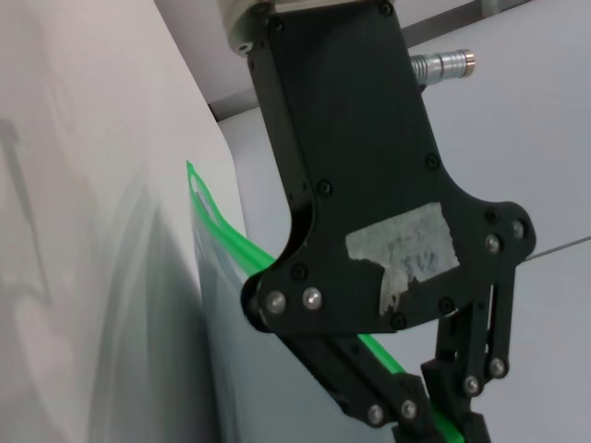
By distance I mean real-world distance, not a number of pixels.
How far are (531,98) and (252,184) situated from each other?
0.38 meters

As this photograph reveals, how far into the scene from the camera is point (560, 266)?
22.10 inches

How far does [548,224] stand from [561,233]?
0.02m

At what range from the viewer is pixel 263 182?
802mm

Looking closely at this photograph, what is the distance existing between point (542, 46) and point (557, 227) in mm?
267

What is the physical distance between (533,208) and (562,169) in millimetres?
57

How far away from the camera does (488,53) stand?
2.414 ft

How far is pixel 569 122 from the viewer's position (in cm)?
64.2

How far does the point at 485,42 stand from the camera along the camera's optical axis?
2.455 ft

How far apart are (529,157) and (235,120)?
0.46 m

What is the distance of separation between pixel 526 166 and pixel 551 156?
0.093 feet

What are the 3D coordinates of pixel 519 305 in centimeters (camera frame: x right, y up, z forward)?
(21.5, -8.1, 55.6)

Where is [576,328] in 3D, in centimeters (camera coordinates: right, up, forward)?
(25.8, -9.9, 53.0)

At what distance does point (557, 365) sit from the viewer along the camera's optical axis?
0.52 metres

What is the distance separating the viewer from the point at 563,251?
0.57 metres

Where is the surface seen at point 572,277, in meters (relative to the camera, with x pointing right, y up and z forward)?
(0.265, -0.053, 0.553)

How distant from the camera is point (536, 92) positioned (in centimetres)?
67.8

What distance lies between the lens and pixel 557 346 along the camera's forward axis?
1.728ft
